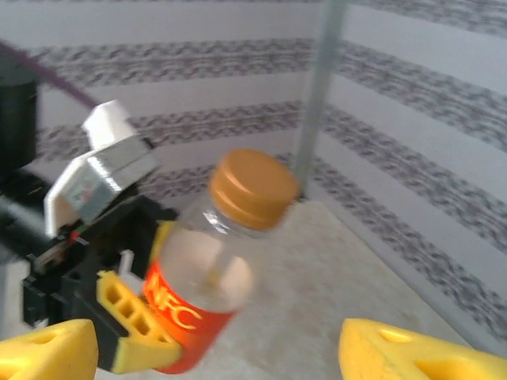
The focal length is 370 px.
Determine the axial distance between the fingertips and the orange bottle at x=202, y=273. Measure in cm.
Approximately 8.7 cm
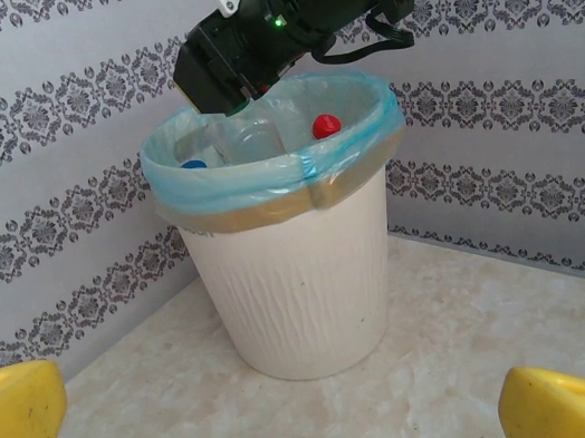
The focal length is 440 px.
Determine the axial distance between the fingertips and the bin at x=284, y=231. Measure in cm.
Approximately 28.9 cm
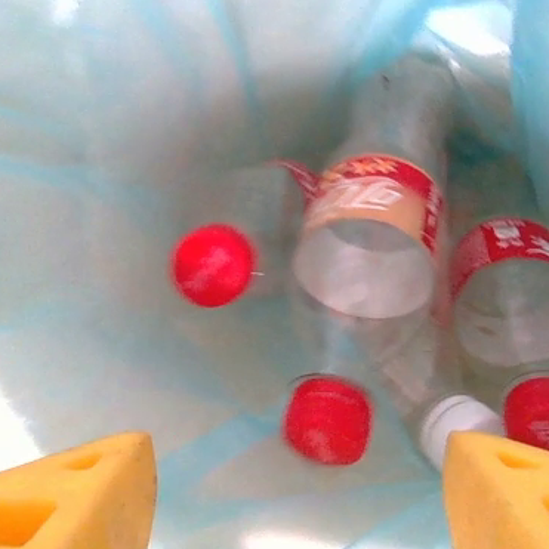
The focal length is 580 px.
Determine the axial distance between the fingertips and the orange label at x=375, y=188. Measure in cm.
Approximately 17.0 cm
